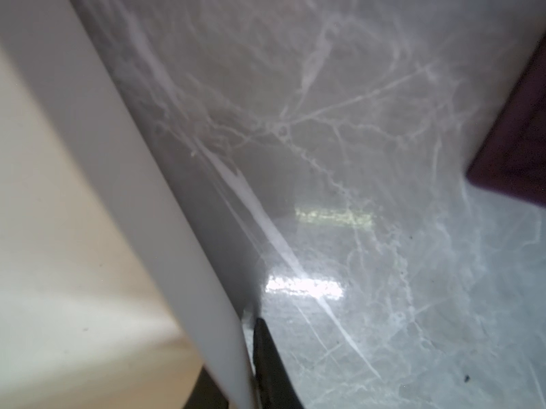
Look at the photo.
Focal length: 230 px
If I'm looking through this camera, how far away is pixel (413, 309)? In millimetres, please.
Relative to the camera, pixel (413, 309) sits at a depth of 107 mm.

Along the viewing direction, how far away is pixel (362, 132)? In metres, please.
Seen from the camera, pixel (362, 132) lies at a depth of 0.074 m.

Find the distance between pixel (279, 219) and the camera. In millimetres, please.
The distance from the camera to pixel (279, 219) is 78 mm.

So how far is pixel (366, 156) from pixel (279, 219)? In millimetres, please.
The real-world distance between pixel (366, 156) and pixel (279, 219) is approximately 33 mm.

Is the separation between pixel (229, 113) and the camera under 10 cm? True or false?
true

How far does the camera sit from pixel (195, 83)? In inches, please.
Measured from the camera, pixel (195, 83) is 2.4 in away.

